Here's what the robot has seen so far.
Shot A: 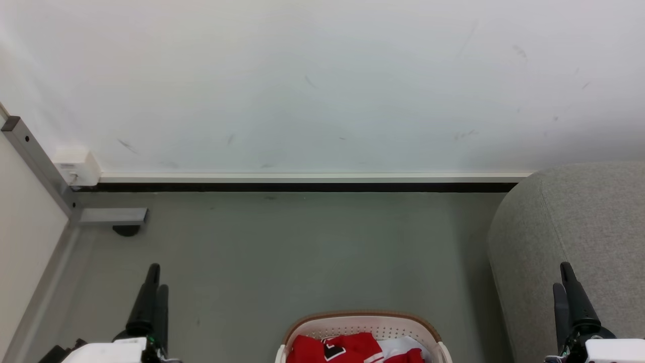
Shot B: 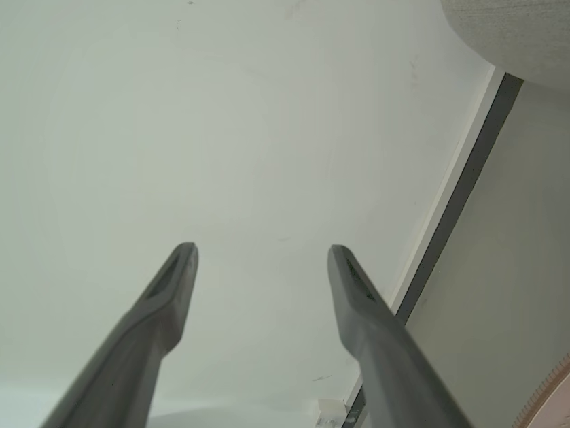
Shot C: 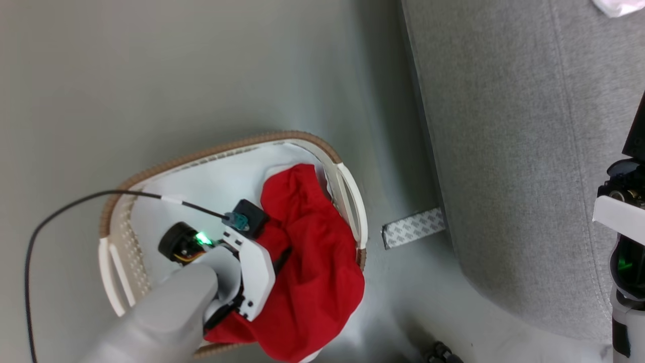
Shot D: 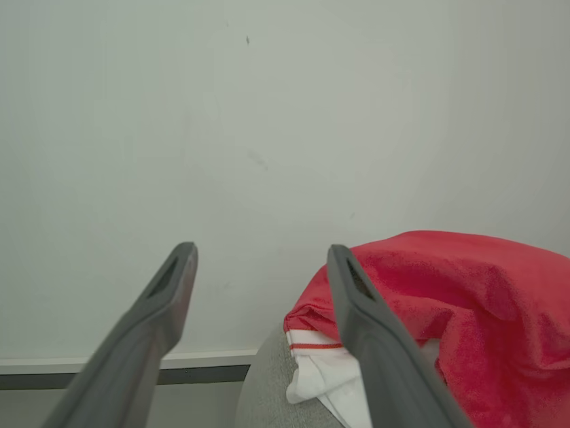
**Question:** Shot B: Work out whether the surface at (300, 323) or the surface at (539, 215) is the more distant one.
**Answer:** The surface at (300, 323).

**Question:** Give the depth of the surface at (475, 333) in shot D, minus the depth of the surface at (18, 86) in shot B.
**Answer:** -333 millimeters.

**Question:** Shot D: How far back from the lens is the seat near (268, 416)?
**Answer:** 242 millimeters.

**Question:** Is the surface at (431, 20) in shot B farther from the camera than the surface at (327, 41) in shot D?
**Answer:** Yes.

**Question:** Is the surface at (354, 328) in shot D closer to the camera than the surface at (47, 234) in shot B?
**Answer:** Yes.

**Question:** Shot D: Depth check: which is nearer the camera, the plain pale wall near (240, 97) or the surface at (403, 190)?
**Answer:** The plain pale wall near (240, 97).

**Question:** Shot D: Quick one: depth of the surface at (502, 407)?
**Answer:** 185 millimeters.

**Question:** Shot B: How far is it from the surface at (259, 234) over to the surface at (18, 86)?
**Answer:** 503 millimeters.

